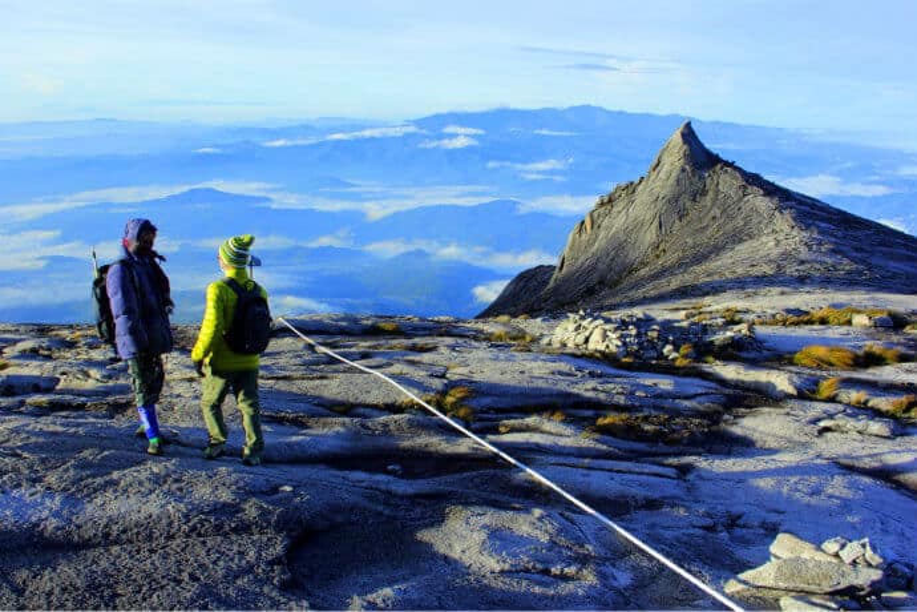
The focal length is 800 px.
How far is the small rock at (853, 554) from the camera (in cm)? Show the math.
Opposite edges: (838, 552), (865, 552)
Physical size ≈ 27.8 cm
Apparent size = 865 − 838 = 27 px
Depth = focal length × physical size / apparent size = 800 × 27.8 / 27 = 823.7 cm
